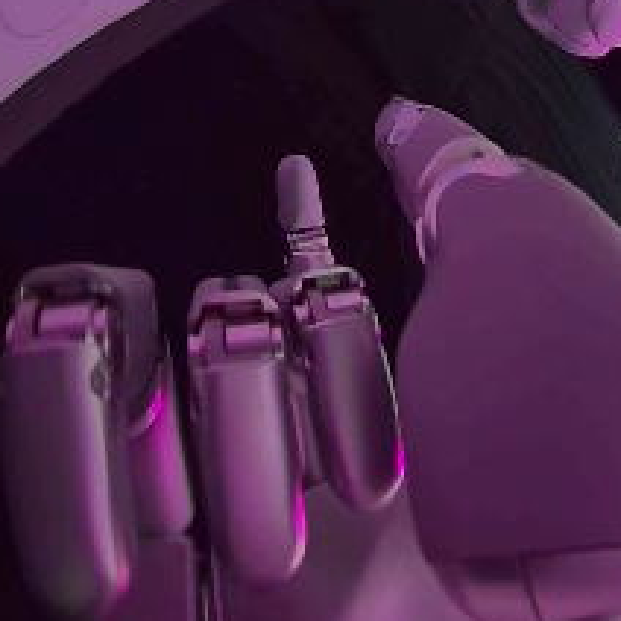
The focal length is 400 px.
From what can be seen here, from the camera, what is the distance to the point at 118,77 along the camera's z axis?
0.898 ft

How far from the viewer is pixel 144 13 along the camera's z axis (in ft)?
0.81

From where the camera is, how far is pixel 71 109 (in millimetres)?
252

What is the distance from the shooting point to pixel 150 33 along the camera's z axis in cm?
27.4

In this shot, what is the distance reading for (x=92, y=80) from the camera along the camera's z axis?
0.25m
